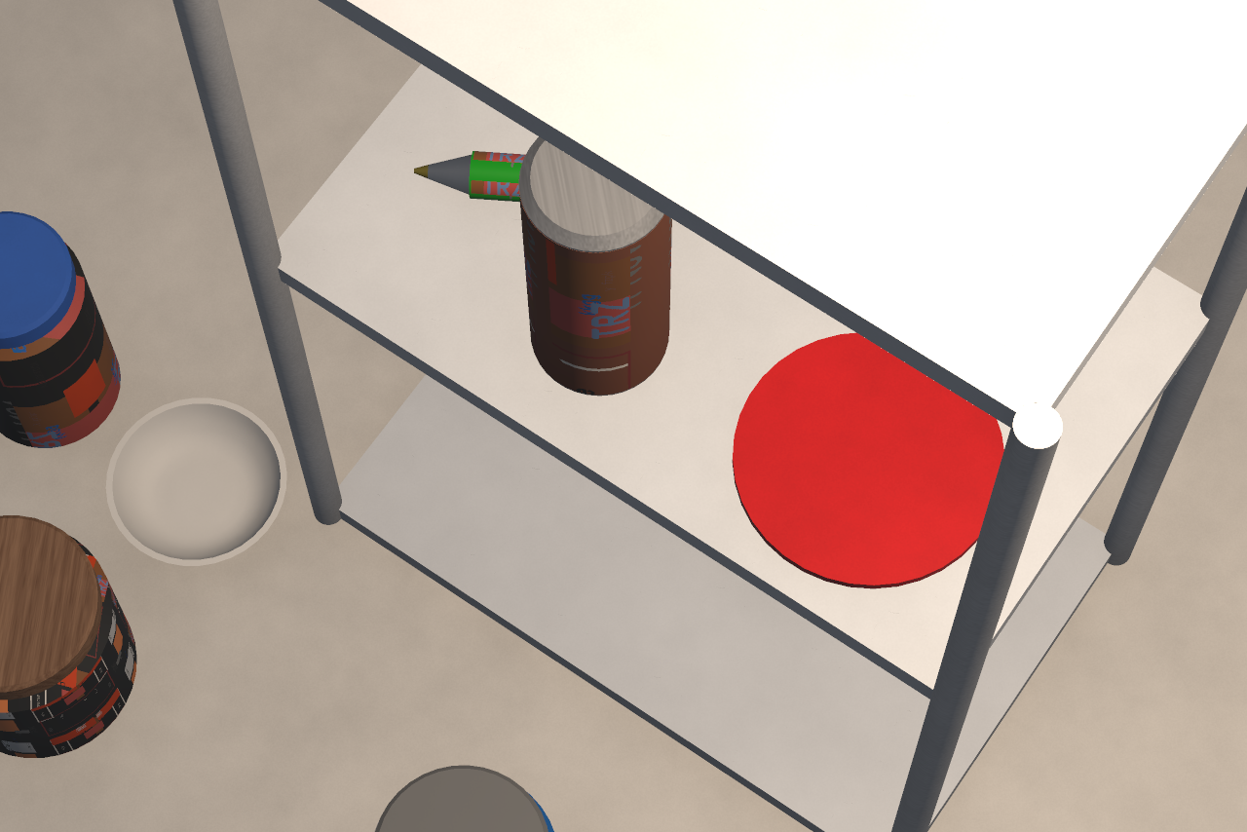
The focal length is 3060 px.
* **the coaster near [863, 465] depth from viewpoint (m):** 1.15
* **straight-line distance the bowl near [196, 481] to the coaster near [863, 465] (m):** 0.41
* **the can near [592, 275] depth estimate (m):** 1.06
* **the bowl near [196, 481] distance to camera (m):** 1.44
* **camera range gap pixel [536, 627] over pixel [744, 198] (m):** 0.50
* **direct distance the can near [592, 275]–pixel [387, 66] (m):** 0.50
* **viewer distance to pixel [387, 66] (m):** 1.53
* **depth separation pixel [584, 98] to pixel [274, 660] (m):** 0.50
